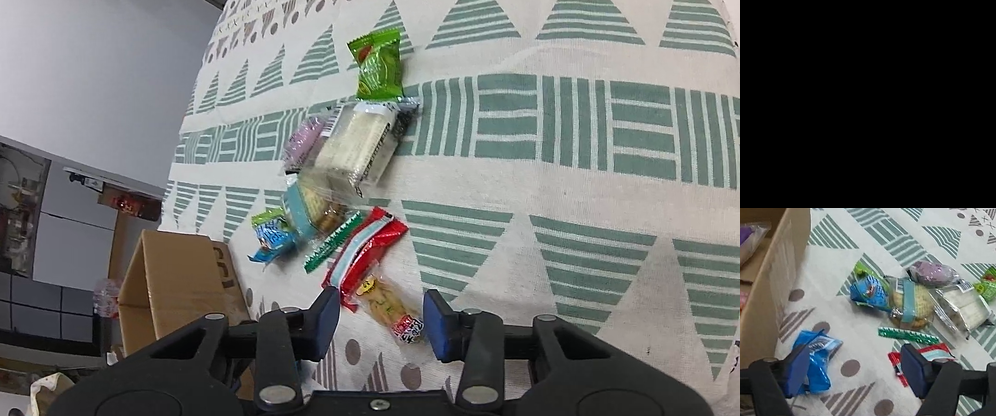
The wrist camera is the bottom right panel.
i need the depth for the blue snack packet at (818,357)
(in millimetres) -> Around 200 millimetres
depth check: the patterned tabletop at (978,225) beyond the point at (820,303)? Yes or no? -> Yes
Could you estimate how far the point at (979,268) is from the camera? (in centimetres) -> Around 34.4 centimetres
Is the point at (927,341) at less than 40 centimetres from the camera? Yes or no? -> Yes
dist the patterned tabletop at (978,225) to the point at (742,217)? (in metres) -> Around 0.388 metres
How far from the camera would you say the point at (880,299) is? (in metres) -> Around 0.252 metres
